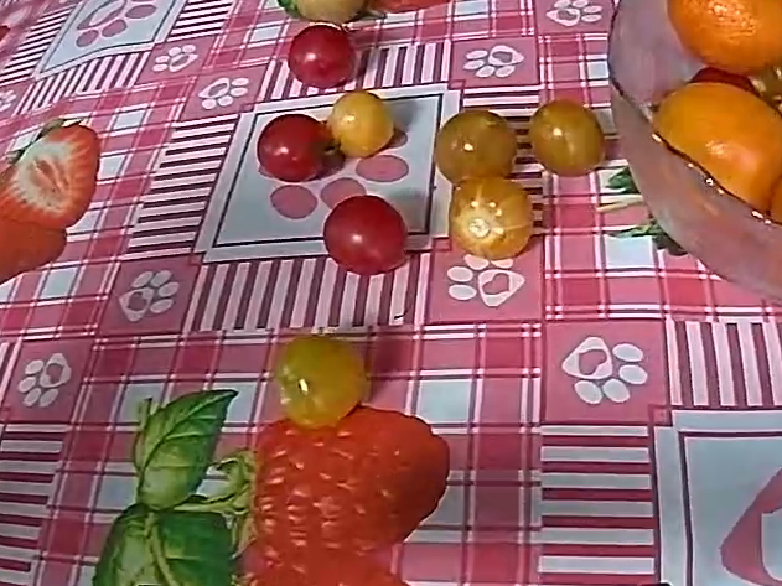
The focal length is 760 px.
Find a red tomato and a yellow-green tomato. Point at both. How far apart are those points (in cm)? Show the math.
Red tomato: at (360, 231), depth ≈ 18.9 cm
Yellow-green tomato: at (319, 371), depth ≈ 16.9 cm
Difference across the image ≈ 3.7 cm
Depth difference = 18.9 - 16.9 = 2.0 cm
Distance = √(difference across the image² + depth difference²) = √(3.7² + 2.0²) = 4.2 cm
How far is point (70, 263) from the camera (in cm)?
23.0
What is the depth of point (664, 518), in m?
0.154
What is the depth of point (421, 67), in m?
0.242
